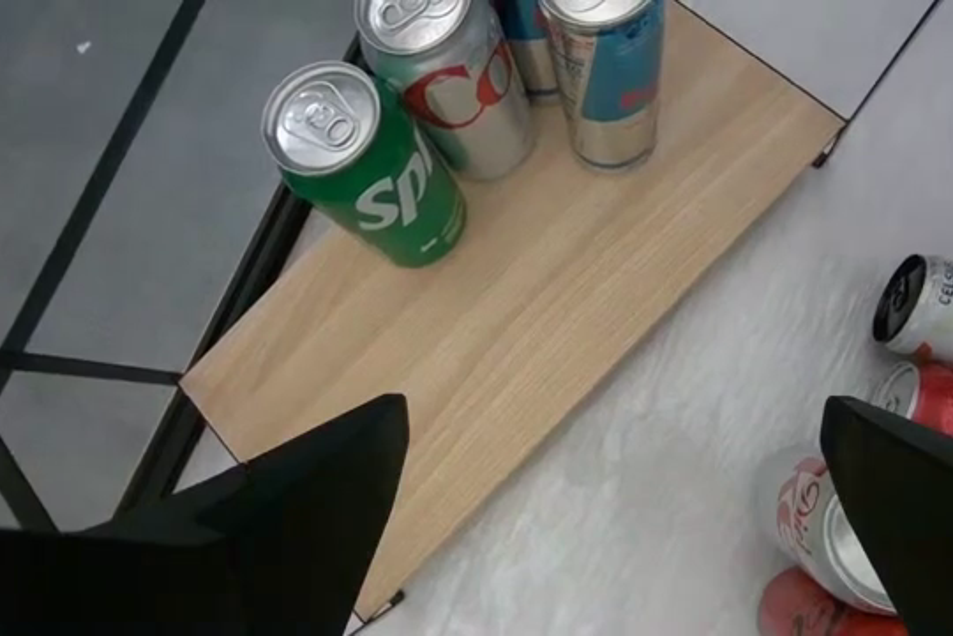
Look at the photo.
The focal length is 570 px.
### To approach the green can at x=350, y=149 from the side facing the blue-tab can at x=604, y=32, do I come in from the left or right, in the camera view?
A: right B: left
A

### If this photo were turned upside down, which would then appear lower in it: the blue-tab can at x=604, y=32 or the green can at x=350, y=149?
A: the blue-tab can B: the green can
A

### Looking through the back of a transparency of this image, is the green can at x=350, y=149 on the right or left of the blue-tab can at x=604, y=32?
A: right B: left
A

